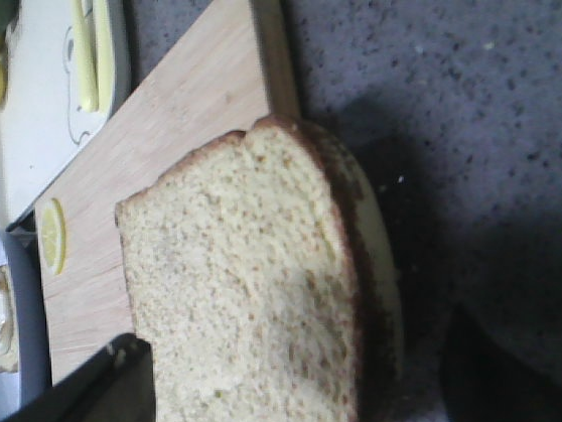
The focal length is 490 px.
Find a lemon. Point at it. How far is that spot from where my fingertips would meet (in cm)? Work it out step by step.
Where the fingertips would meet: pixel (296, 366), depth ~ 11.7 cm
Lemon: pixel (52, 224), depth ~ 37.5 cm
Ahead = object depth - fingertip depth = 37.5 - 11.7 = 25.8 cm
Right of the fingertips ~ -17.7 cm
Down from the fingertips ~ -3.6 cm
Straight-line distance = sqrt(ahead**2 + right**2 + down**2) = sqrt(25.8**2 + (-17.7)**2 + (-3.6)**2) = 31.5 cm
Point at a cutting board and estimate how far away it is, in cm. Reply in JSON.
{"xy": [225, 76], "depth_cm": 19.8}
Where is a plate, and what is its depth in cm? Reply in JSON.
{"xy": [10, 392], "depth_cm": 55.7}
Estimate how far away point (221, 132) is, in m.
0.201
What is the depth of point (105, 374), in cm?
9.3
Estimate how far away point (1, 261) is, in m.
0.542
